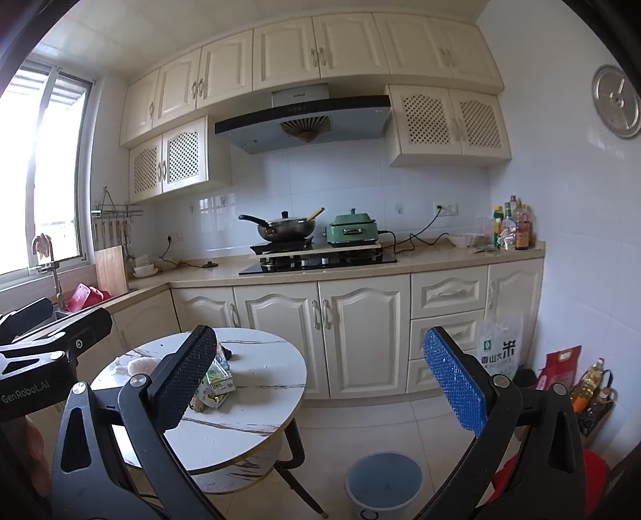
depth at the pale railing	can't see any pale railing
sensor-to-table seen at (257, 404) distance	37 cm
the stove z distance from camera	114 cm
